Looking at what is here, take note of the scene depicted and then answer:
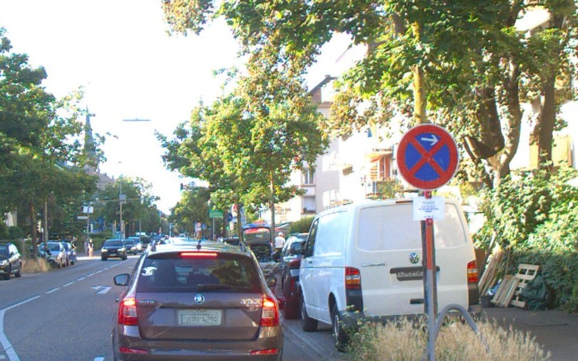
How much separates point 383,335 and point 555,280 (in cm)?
832

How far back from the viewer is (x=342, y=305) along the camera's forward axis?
1331cm

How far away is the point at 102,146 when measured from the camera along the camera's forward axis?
50030 millimetres

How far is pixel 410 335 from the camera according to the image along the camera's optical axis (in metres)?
10.5

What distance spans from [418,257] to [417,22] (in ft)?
11.6

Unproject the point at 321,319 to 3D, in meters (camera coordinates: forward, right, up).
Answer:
(15.06, 0.49, -2.03)

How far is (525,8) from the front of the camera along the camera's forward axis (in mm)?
10432

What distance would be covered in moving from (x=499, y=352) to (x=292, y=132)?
63.7ft

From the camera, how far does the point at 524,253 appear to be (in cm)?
1958

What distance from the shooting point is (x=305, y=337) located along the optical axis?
15.7m

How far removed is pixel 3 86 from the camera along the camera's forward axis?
34.2 m

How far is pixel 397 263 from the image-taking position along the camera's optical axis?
42.5ft

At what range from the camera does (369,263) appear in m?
12.9

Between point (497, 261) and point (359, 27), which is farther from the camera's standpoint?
point (497, 261)

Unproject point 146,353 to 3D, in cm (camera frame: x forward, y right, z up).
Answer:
(896, -132, -152)

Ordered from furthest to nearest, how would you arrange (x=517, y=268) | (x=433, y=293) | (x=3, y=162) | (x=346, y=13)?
(x=3, y=162) > (x=517, y=268) > (x=346, y=13) > (x=433, y=293)

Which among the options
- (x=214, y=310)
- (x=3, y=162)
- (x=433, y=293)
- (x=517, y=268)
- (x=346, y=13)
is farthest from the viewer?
(x=3, y=162)

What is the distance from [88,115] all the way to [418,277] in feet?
130

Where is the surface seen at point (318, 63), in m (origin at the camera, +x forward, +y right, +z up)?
(23.01, 0.67, 2.56)

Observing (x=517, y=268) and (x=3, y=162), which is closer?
(x=517, y=268)

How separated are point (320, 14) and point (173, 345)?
15.9ft

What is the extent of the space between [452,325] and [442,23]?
117 inches
